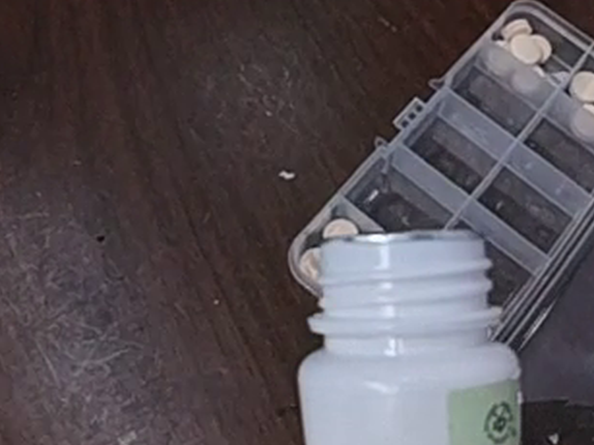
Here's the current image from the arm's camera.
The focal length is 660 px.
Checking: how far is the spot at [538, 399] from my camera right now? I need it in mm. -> 187mm.
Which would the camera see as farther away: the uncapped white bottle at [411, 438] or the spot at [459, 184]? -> The spot at [459, 184].
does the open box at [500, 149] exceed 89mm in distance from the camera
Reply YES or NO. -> YES.
